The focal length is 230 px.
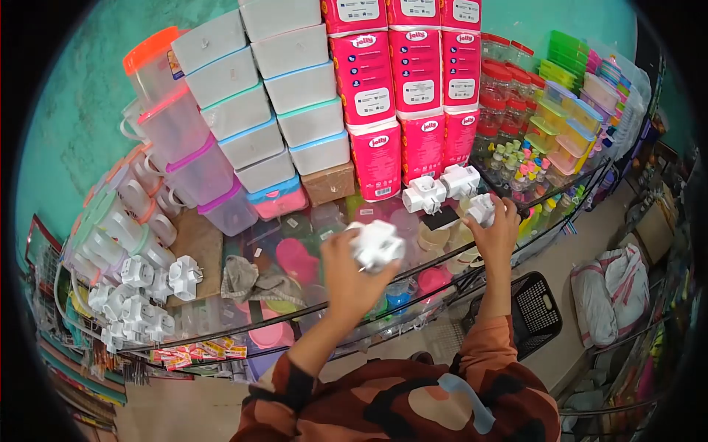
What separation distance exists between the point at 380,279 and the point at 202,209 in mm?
376

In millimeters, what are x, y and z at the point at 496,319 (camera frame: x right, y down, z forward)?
(227, 157, 315)

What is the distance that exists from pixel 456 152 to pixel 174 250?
2.500 ft

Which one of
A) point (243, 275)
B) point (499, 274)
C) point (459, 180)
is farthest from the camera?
point (459, 180)

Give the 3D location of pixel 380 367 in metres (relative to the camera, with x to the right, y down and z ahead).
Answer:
(0.032, 0.252, 0.351)

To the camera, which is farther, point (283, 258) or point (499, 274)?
point (283, 258)

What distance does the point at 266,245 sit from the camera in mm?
580

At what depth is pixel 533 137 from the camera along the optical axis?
0.551 meters

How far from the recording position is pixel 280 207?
450mm

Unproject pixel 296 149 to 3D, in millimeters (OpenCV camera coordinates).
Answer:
(-122, -144, 385)

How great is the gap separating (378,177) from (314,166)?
133 mm

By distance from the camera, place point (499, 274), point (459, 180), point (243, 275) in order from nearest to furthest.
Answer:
point (499, 274)
point (243, 275)
point (459, 180)

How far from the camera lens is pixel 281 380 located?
0.855 feet

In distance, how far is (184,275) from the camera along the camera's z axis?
13.59 inches

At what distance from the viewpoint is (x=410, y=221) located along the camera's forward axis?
19.57 inches

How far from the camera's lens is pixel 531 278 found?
3.497 feet

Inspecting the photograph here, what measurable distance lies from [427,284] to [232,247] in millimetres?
674

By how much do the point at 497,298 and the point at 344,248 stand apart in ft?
0.890

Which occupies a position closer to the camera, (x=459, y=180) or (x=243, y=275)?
(x=243, y=275)

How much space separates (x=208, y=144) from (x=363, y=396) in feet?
1.515

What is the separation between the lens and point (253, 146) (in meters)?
0.344

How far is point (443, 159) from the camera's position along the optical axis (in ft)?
1.628

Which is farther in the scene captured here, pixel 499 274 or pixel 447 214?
pixel 447 214
